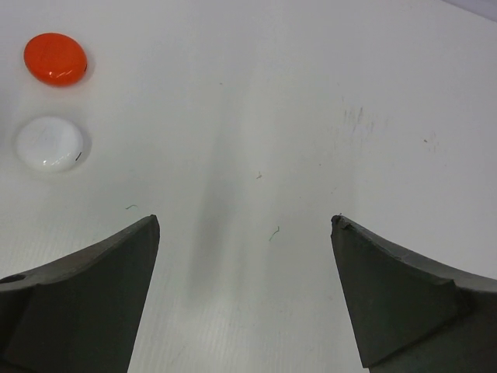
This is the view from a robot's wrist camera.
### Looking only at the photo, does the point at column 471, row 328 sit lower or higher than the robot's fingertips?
The point at column 471, row 328 is lower in the photo.

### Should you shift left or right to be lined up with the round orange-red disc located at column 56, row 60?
Pretty sure it's left.

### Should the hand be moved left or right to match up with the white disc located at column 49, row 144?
Left, that's it.

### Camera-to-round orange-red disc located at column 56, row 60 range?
Somewhere near 263 millimetres.

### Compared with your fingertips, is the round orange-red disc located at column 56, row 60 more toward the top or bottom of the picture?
The round orange-red disc located at column 56, row 60 is closer to the top edge than the fingertips.

